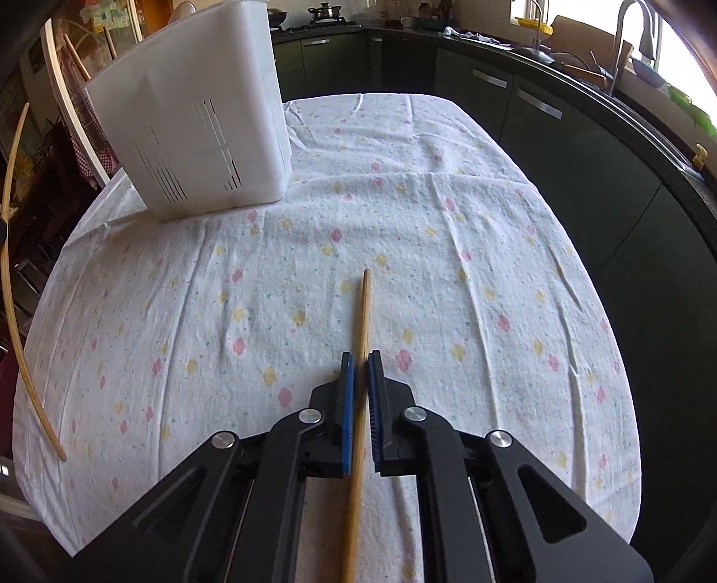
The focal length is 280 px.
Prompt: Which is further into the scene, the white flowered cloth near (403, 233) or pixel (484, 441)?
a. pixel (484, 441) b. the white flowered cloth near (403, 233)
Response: b

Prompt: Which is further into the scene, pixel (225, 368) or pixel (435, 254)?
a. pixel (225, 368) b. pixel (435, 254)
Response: b

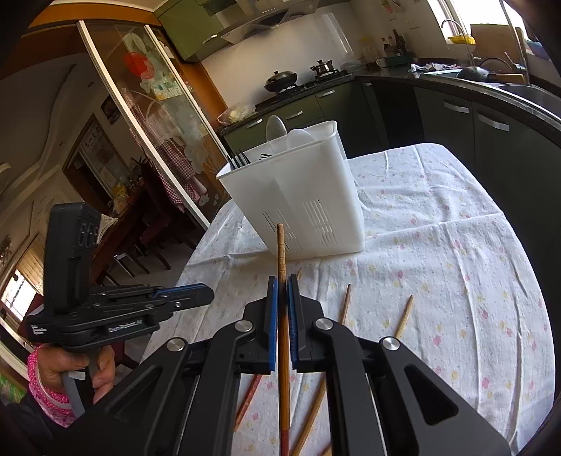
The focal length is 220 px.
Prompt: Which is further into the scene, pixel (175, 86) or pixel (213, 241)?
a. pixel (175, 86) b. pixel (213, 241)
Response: a

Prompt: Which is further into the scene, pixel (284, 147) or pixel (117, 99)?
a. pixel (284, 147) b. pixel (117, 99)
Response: b

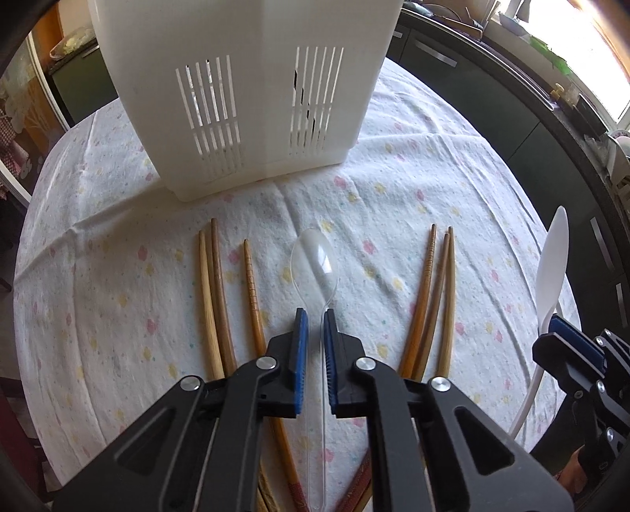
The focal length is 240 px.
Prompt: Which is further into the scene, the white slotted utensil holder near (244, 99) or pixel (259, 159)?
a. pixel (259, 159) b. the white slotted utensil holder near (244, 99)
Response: a

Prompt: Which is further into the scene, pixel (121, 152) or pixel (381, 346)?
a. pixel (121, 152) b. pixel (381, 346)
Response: a

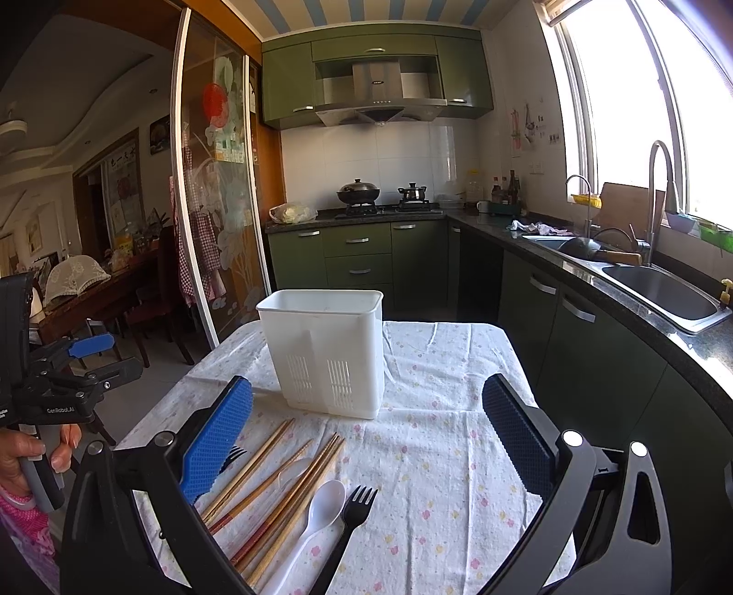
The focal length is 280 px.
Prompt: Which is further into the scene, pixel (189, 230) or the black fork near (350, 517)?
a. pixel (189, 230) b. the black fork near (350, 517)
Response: a

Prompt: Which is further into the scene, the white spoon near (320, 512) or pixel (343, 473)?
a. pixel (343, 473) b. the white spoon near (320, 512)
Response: a

